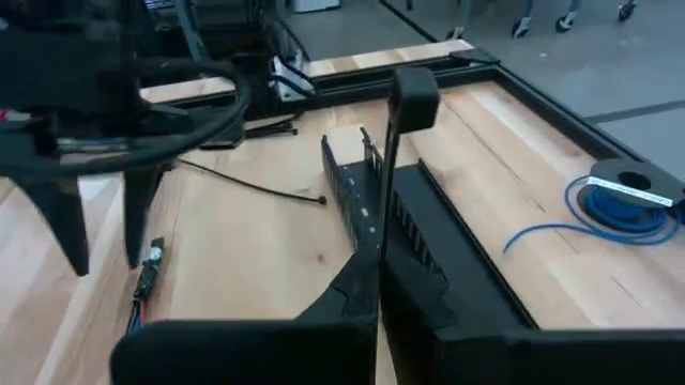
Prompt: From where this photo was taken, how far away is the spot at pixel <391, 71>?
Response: That's 542 millimeters.

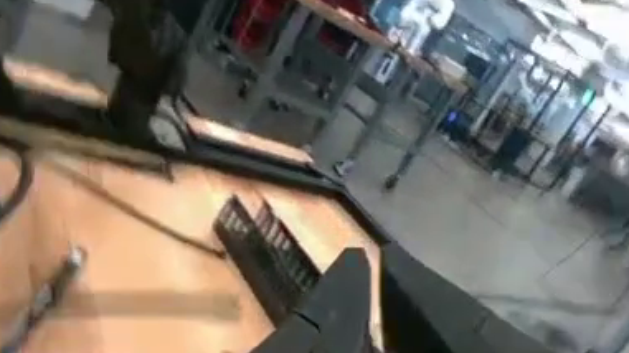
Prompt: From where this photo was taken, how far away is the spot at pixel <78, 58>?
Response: That's 2866 millimeters.

